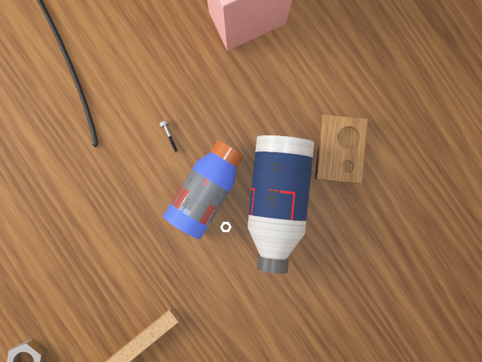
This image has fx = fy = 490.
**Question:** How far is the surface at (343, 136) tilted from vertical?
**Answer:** around 90°

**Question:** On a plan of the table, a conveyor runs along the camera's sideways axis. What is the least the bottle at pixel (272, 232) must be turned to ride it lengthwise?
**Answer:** around 84°

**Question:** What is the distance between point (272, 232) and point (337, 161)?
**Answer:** around 10.3 centimetres

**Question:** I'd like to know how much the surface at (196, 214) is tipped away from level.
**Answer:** around 18°

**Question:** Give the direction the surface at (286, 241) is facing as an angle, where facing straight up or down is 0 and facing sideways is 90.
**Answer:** around 37°

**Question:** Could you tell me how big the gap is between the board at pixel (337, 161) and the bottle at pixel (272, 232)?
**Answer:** around 1.1 centimetres

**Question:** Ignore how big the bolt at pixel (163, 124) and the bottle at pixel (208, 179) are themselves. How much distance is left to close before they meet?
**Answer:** around 2.6 centimetres

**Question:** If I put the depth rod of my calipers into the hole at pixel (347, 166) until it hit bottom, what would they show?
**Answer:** around 0.6 centimetres

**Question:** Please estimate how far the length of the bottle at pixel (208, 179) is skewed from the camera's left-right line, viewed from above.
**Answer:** around 58°

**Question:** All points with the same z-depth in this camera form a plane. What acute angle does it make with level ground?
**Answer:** around 1°

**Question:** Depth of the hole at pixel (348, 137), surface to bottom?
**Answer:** around 0.7 centimetres

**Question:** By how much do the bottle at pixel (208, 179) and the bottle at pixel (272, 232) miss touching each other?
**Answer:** around 1.1 centimetres

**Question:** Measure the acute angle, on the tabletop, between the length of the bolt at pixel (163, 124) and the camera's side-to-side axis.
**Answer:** around 66°

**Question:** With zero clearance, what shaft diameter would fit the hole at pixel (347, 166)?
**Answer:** around 1.2 centimetres

